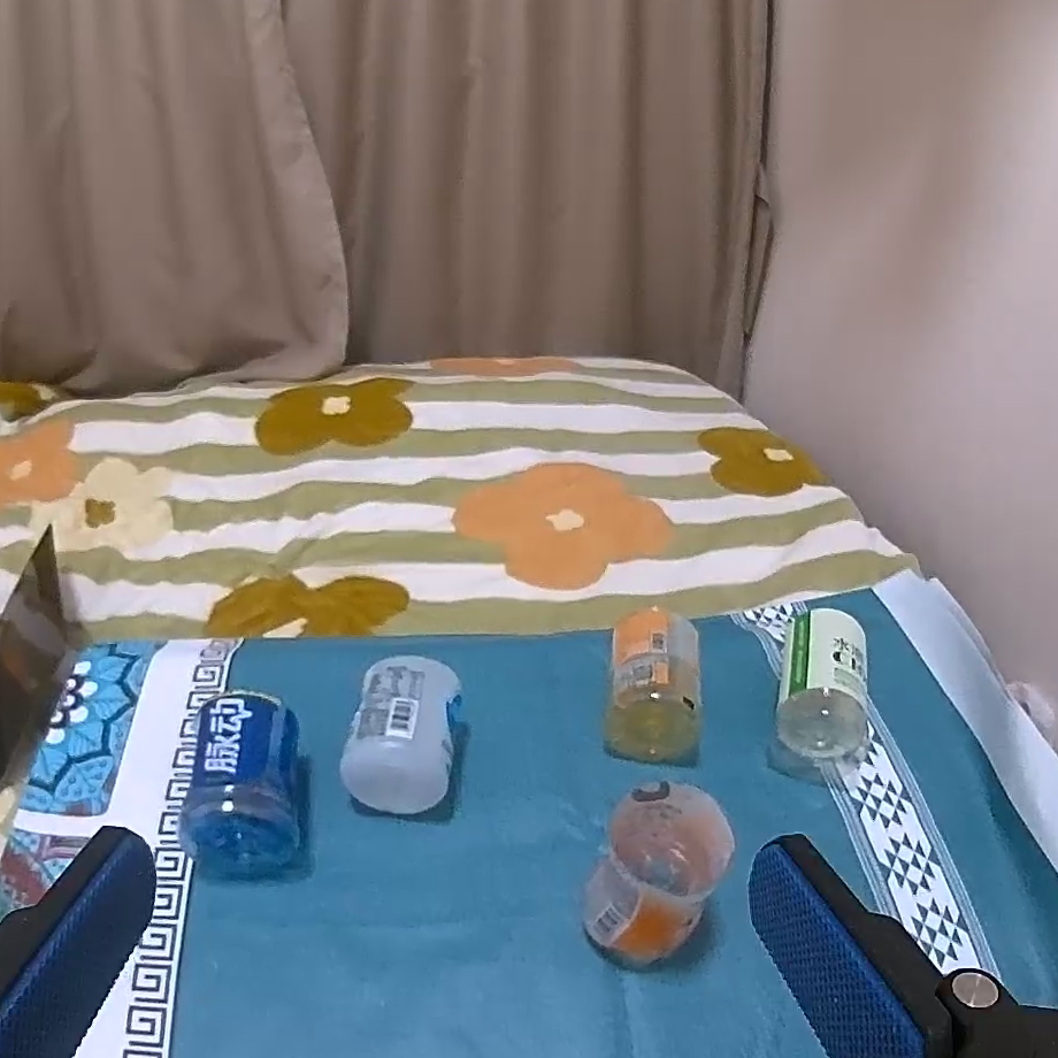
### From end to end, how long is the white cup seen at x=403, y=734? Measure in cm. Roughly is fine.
From one end to the other, the white cup seen at x=403, y=734 is roughly 9 cm.

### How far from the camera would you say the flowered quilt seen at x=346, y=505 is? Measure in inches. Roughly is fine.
The estimated depth of the flowered quilt seen at x=346, y=505 from the camera is 38 in.

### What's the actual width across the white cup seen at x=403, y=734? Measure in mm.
From the image, the width of the white cup seen at x=403, y=734 is estimated at 56 mm.

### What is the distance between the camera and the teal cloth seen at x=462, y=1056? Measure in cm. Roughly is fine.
From the lens, the teal cloth seen at x=462, y=1056 is about 29 cm away.

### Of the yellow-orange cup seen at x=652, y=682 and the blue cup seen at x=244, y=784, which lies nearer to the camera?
Between the yellow-orange cup seen at x=652, y=682 and the blue cup seen at x=244, y=784, the one closer to the camera is the blue cup.

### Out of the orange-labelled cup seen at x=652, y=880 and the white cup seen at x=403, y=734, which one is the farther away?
Of the orange-labelled cup seen at x=652, y=880 and the white cup seen at x=403, y=734, the more distant from the viewpoint is the white cup.

